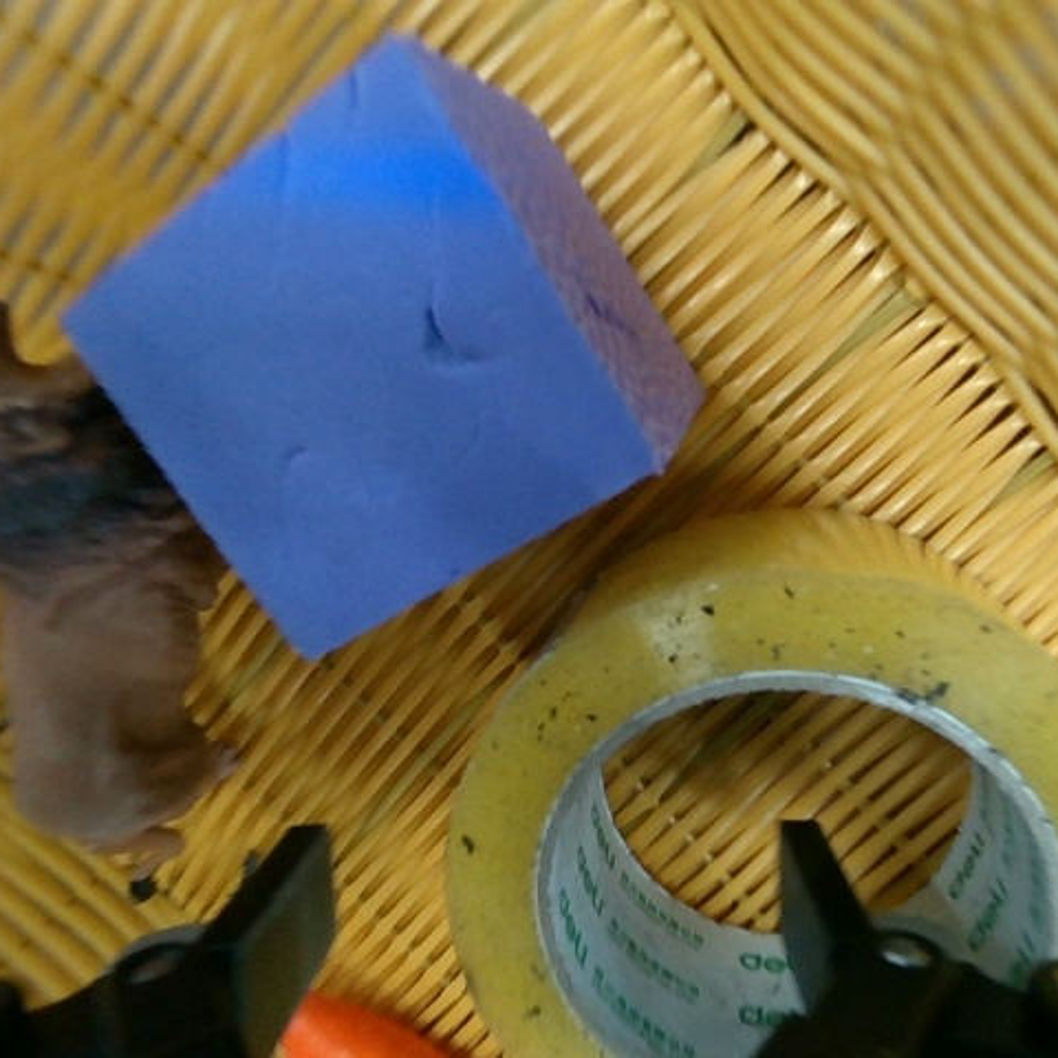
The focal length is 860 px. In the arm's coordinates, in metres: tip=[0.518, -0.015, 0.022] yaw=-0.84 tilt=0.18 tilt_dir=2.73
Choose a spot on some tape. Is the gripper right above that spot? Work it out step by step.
Tape: at (587, 959)
Where the gripper would land: (557, 842)
Offset right in the image ≈ 0.008 m
Offset up in the image ≈ -0.013 m
Image right, in the arm's axes = (cos(yaw), sin(yaw)) = (cos(-0.84), sin(-0.84)) = (0.667, -0.745)
Image up, in the arm's axes = (-sin(yaw), cos(yaw)) = (0.745, 0.667)
Move = offset right · image right + offset up · image up = 0.008 · (0.667, -0.745) + (-0.013) · (0.745, 0.667) = (-0.004, -0.015) m
Goal = tip + move = (0.518, -0.015) + (-0.004, -0.015) = (0.514, -0.030) m
Length of the move = √((-0.004)² + (-0.015)²) = 0.016 m
Lined up (within 0.02 m)? 0.016 < 0.02, so yes
